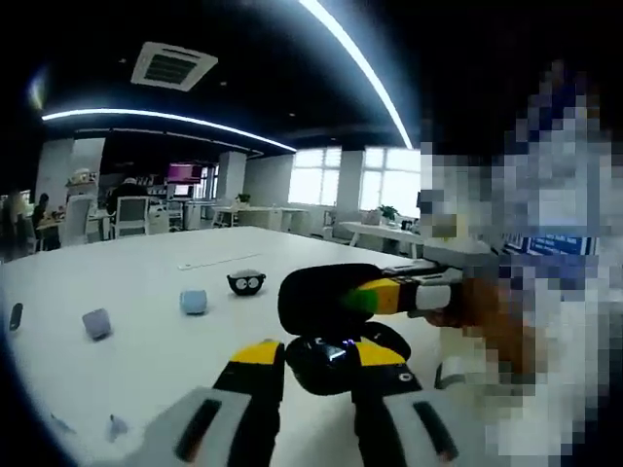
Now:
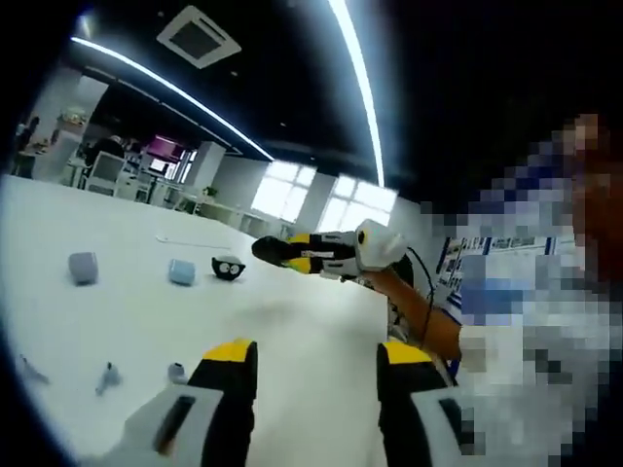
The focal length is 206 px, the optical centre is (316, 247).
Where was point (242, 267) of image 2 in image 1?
[262, 277]
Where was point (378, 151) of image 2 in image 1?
[395, 115]
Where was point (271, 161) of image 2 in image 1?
[294, 152]
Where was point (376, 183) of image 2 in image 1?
[404, 146]
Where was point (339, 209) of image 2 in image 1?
[375, 181]
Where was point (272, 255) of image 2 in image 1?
moved
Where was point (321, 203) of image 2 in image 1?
[356, 180]
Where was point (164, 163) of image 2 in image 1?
[188, 186]
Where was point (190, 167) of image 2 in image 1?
[217, 181]
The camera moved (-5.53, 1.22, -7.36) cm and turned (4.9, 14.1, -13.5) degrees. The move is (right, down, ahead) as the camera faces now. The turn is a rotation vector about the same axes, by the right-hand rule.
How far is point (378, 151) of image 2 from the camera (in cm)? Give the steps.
Match in image 1: (395, 115)
Lens distortion: too large to triangulate
Estimated depth ≈ 299.0 cm
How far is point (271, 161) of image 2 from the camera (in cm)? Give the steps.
Match in image 1: (294, 152)
Lens distortion: too large to triangulate
Estimated depth ≈ 564.5 cm
